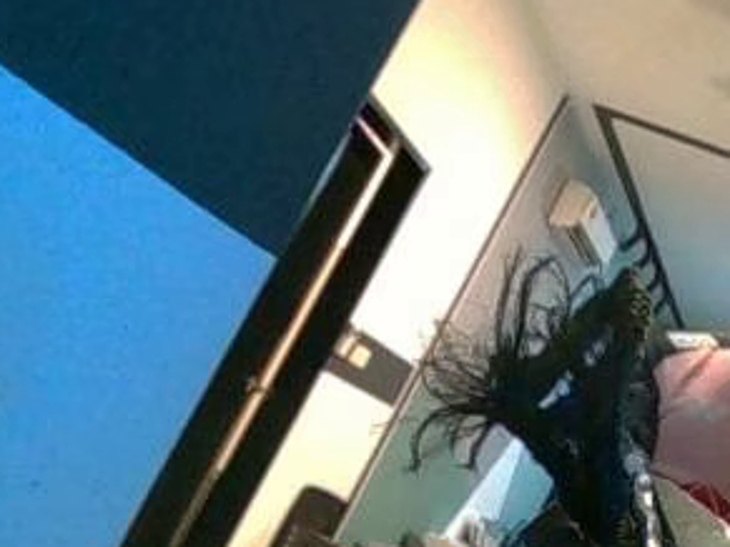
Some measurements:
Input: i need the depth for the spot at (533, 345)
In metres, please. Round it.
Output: 0.11
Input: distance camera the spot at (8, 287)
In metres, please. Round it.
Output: 0.27
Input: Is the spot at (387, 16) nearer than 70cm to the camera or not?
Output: Yes
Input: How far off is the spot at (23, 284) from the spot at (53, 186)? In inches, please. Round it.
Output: 1
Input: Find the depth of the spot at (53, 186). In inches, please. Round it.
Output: 11
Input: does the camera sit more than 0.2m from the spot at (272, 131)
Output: Yes
